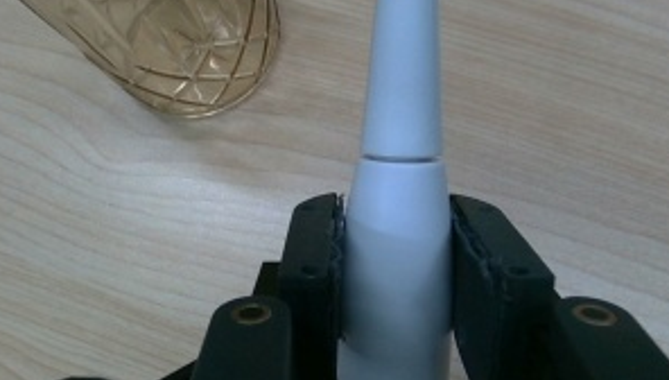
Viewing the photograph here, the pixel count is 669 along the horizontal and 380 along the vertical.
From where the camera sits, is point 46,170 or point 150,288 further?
point 46,170

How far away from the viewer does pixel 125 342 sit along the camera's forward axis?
0.17 metres

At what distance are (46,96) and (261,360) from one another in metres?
0.20

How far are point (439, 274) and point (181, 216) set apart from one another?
124 mm

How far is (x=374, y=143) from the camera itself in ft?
0.29

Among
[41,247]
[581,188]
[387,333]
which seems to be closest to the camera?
[387,333]

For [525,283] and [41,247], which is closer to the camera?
[525,283]

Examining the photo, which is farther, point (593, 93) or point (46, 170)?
point (46, 170)

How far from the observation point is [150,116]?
20.2 cm

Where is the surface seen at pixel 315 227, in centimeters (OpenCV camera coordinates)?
(-0.3, 0.7, 9.0)

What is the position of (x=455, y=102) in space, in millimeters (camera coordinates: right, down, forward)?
(46, -33, 185)

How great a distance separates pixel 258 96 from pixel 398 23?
0.388 feet

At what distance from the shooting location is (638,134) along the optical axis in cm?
17.1

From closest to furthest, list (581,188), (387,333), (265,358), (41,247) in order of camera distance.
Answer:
(265,358), (387,333), (581,188), (41,247)

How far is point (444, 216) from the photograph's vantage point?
90 millimetres

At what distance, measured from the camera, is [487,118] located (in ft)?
0.59

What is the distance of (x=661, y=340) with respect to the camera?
150mm

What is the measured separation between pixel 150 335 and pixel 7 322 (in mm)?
57

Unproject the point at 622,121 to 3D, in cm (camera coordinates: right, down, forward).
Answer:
(10.4, -2.5, 17.3)

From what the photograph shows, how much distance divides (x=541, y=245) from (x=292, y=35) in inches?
4.99

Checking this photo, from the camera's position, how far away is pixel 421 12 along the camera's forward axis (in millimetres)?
87

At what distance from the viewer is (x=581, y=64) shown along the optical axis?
182 millimetres

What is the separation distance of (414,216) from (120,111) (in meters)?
0.16
